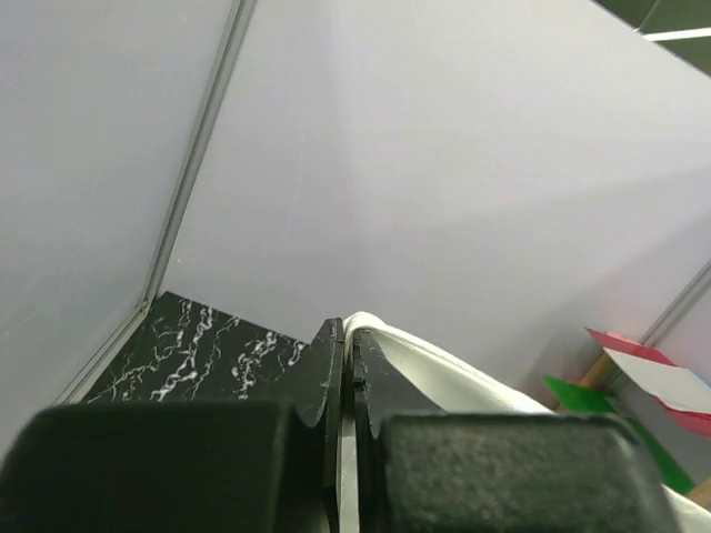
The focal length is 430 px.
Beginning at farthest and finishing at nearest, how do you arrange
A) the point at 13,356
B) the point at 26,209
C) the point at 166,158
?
the point at 166,158
the point at 13,356
the point at 26,209

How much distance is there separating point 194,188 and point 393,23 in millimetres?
511

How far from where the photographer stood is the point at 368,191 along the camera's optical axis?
3.044ft

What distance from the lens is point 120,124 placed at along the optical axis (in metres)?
0.527

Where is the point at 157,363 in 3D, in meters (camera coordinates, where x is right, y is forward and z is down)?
(-0.380, 0.819, 0.177)

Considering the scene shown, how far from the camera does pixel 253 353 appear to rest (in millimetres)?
968

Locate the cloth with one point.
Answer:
(444, 379)

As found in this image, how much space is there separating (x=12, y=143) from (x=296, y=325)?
779 millimetres

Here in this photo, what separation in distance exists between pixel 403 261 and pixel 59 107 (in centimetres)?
73.3

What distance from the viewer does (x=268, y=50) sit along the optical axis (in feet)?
2.620

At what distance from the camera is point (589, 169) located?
918 millimetres

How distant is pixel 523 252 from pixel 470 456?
1046 mm

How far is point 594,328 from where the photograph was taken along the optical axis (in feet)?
3.646

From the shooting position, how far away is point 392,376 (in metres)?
0.093

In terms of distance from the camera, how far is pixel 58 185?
446mm

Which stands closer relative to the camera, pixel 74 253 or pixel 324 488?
pixel 324 488

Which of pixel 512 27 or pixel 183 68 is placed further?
pixel 512 27

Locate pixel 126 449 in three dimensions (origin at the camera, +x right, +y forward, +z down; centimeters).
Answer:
(-1.7, 3.2, 1.3)
